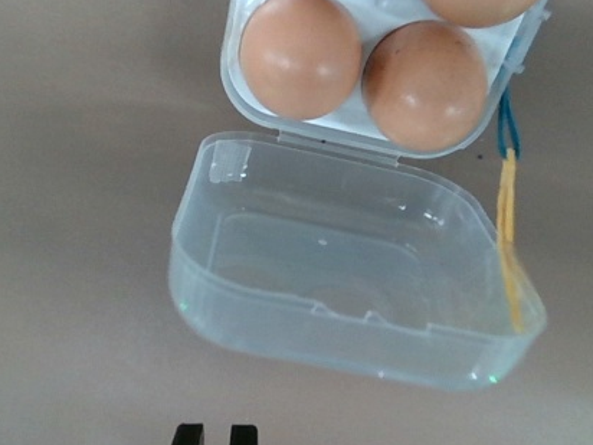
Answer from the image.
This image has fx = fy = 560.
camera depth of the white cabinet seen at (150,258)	not visible
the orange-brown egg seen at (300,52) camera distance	7.4 in
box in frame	YES
